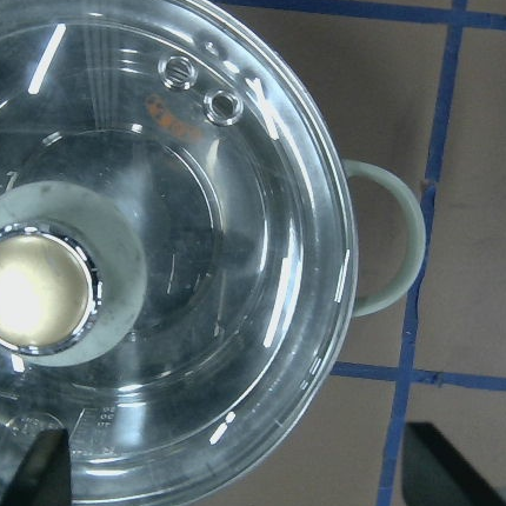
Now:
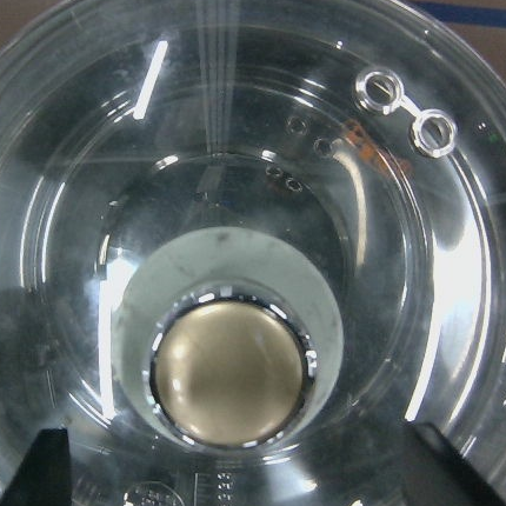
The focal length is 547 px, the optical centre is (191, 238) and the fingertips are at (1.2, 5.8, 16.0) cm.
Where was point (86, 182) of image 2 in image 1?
out of view
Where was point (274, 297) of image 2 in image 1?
[76, 234]
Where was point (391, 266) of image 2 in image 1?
[248, 227]
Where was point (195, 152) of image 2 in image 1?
[86, 126]
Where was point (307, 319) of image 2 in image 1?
[114, 254]
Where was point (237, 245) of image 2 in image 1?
[57, 195]
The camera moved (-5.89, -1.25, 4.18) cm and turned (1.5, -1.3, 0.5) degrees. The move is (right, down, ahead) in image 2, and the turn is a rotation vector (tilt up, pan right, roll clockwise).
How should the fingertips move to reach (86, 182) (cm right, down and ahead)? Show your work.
In image 1: out of view, so can't triangulate
Depth: about 27.0 cm
Right of the camera = (x - centre x) * depth / focal length = (86 - 191) * 27.0 / 547 = -5.2 cm
Down from the camera = (y - centre y) * depth / focal length = (182 - 238) * 27.0 / 547 = -2.8 cm
From the fingertips = (right, down, depth) - fingertips = (-5.2, -2.8, 27.0) - (1.2, 5.8, 16.0) = (-6.4, -8.6, 11.0) cm
Would closing now pinch that exact spot? no
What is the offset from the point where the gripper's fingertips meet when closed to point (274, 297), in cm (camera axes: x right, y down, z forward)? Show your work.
In image 1: (76, 234)
Lens distortion: small
Without the rotation = (76, 234) rotated by (-1.5, 1.3, -0.5) degrees = (89, 249)
Parallax in x = 89 - 274 = -185 px
Pixels from centre = 89 - 191 = -102 px
Depth = (focal length * move right - pixels from centre * move ahead) / parallax = (547 * (-5.89) - (-102) * 4.18) / (-185) = (-3221.83 - (-426.36)) / (-185) = -2795.47 / (-185) = 15.1 cm
Right of the camera = (x - centre x) * depth / focal length = (274 - 191) * 15.1 / 547 = 2.3 cm
Down from the camera = (y - centre y) * depth / focal length = (297 - 238) * 15.1 / 547 = 1.6 cm
From the fingertips = (right, down, depth) - fingertips = (2.3, 1.6, 15.1) - (1.2, 5.8, 16.0) = (1.1, -4.2, -0.9) cm
Would closing now pinch that exact spot? no
